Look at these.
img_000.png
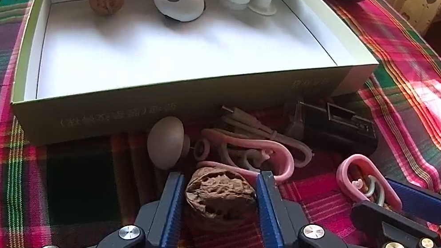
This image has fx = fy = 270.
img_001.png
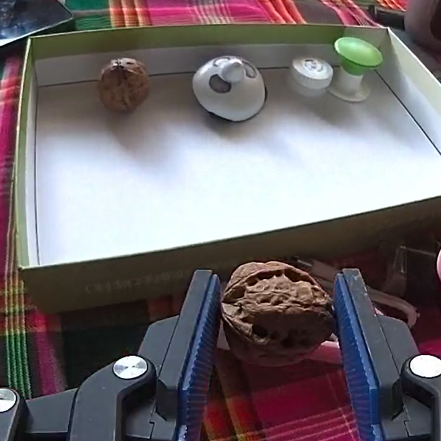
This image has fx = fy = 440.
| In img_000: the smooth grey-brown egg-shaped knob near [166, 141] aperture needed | 2.1 cm. |
